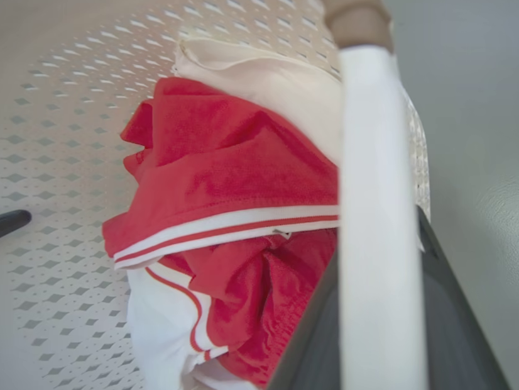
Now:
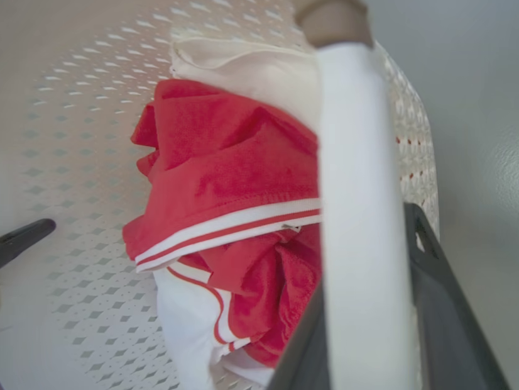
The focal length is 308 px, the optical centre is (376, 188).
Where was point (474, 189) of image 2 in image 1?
[474, 225]
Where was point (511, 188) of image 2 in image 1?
[499, 228]
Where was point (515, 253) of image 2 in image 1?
[496, 275]
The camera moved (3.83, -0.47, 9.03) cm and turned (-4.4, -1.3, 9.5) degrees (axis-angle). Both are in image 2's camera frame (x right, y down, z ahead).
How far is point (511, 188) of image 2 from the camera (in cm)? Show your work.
In image 1: (499, 228)
Lens distortion: small
Corrected for the turn = (499, 228) rotated by (4.4, 1.3, -9.5) degrees = (510, 183)
Disparity in y = 183 - 188 = -5 px, too small to triangulate
Depth by eye ≈ 21.6 cm
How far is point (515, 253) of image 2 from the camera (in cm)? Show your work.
In image 1: (496, 275)
Lens distortion: small
Corrected for the turn = (496, 275) rotated by (4.4, 1.3, -9.5) degrees = (513, 230)
Disparity in y = 230 - 253 = -23 px
Pixels from centre = 230 - 188 = 42 px
Depth = (focal length * move down - pixels from centre * move ahead) / disparity = (308 * (-0.47) - 42 * 9.03) / (-23) = (-144.76 - 379.26) / (-23) = -524.02 / (-23) = 22.8 cm
